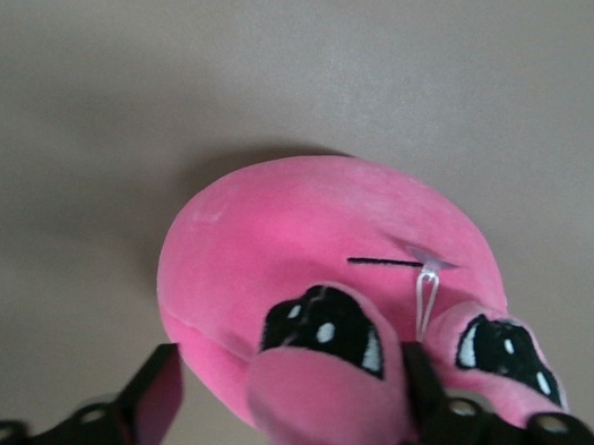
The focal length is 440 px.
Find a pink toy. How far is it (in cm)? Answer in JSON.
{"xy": [306, 265], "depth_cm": 16.5}
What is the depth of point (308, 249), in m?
0.17
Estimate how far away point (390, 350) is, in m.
0.13
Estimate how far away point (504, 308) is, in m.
0.23
